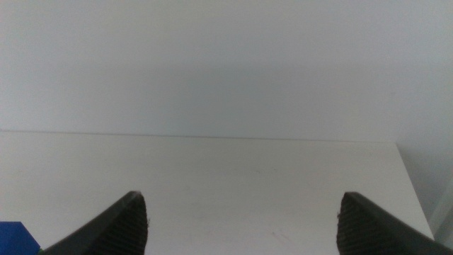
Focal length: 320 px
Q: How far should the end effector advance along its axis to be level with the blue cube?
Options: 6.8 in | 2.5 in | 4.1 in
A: 6.8 in
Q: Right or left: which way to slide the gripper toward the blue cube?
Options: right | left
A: left
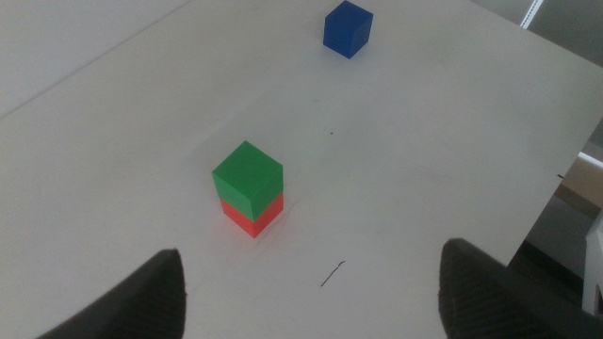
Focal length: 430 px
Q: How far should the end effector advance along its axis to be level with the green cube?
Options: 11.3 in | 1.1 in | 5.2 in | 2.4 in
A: 11.3 in
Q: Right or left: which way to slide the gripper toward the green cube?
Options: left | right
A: left
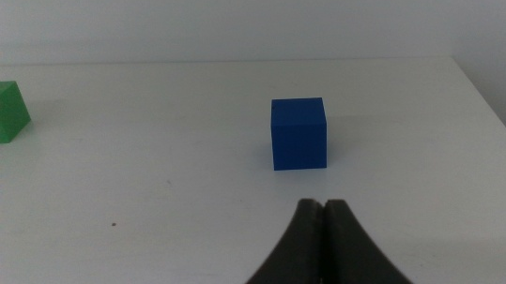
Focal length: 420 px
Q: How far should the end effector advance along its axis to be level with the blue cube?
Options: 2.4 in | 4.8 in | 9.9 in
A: 9.9 in
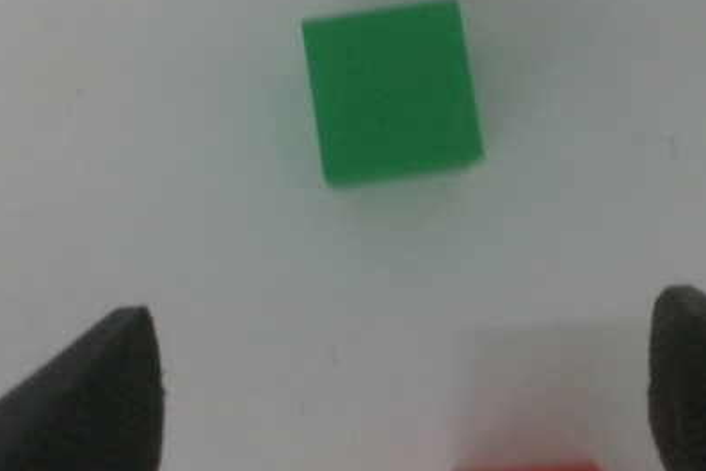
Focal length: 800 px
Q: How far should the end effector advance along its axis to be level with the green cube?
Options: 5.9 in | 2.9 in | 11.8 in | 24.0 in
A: 5.9 in
